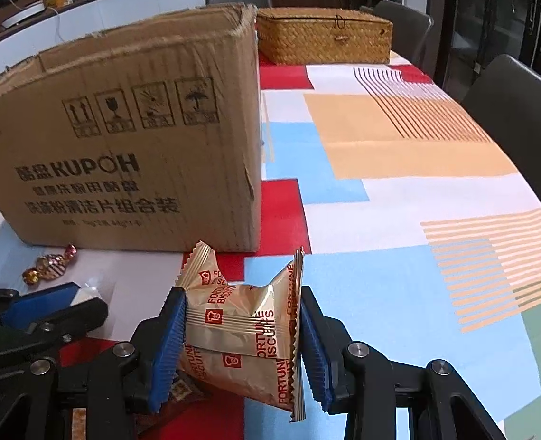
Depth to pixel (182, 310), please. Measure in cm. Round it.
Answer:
The depth is 10 cm.
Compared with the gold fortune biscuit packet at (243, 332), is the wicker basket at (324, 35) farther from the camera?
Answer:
yes
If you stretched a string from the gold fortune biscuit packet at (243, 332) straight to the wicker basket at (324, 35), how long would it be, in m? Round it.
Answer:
Just about 0.52 m.
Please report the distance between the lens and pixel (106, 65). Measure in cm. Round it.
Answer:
Close to 10 cm.
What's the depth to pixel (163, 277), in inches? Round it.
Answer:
Around 8 in.
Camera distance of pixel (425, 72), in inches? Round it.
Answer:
I'd say 64 in.
